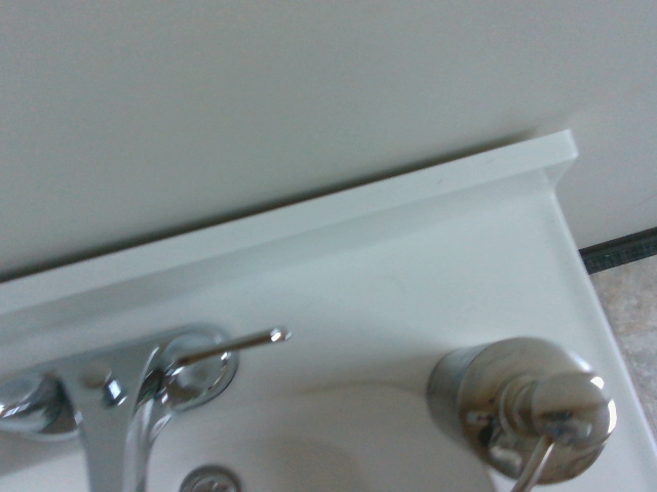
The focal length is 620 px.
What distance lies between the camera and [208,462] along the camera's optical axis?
1.281ft

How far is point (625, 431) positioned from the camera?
1.289ft

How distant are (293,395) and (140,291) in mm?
117

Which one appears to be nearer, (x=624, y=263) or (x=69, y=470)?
(x=69, y=470)

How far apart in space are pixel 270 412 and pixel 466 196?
18.6cm

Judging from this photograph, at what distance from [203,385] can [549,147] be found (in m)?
0.256

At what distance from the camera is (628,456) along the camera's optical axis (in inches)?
15.33

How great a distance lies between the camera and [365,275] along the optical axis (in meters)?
0.412

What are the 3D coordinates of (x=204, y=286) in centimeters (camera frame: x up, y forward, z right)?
(-3.0, 40.8, -8.2)

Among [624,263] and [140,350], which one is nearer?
[140,350]

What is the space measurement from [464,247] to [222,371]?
0.177m

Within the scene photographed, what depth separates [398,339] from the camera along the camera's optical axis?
40.4cm

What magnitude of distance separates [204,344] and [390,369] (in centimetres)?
11.9

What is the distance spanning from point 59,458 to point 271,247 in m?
0.187

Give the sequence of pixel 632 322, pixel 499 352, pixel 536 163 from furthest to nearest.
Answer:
pixel 632 322, pixel 536 163, pixel 499 352

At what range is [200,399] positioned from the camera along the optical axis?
390 millimetres

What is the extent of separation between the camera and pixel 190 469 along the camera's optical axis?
1.278 ft

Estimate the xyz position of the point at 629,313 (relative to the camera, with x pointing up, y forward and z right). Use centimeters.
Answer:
(-14.8, 127.3, 60.8)

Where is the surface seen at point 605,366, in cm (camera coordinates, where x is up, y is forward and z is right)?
(-8.1, 40.0, 17.5)

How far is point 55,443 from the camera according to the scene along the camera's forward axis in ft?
1.292

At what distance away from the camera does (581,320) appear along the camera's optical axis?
405mm

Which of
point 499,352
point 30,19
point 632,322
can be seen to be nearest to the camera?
point 30,19

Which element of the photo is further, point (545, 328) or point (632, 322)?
point (632, 322)
